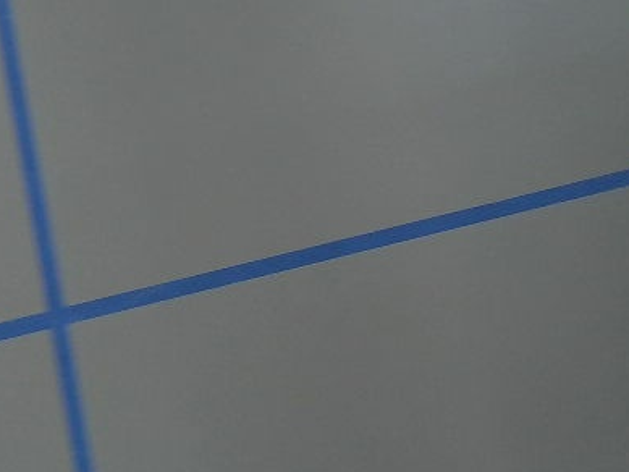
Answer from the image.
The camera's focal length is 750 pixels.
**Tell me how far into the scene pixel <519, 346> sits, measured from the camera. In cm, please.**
It's 45.4 cm away.

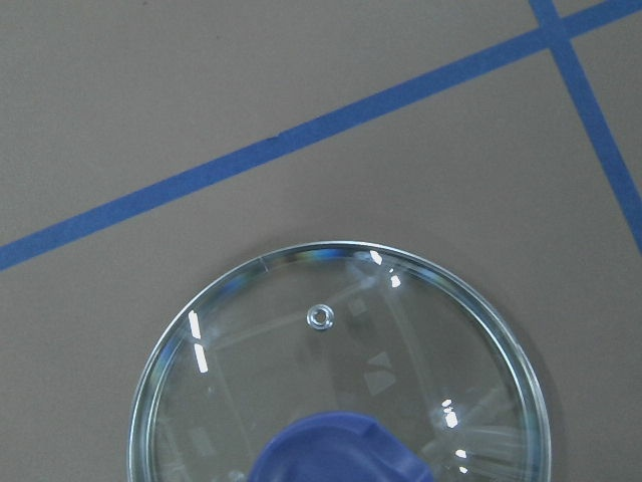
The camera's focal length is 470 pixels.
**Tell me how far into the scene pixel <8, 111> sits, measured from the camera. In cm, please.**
It's 20.8 cm away.

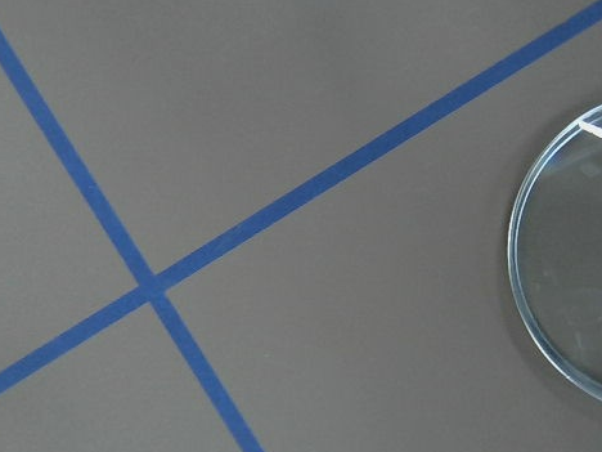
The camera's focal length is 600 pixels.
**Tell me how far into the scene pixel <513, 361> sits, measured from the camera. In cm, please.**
It's 32.9 cm away.

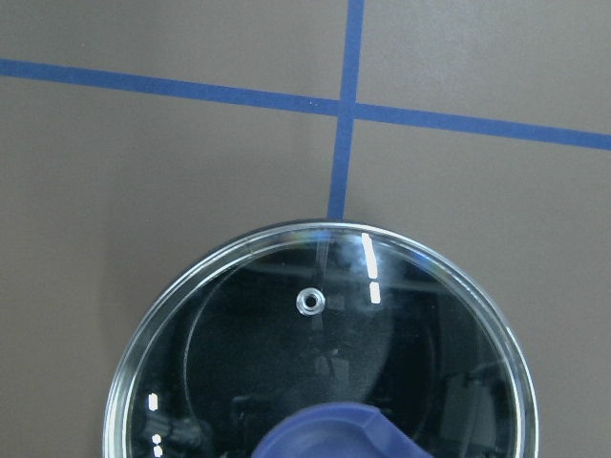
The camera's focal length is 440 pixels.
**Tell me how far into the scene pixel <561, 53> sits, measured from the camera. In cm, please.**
It's 28.1 cm away.

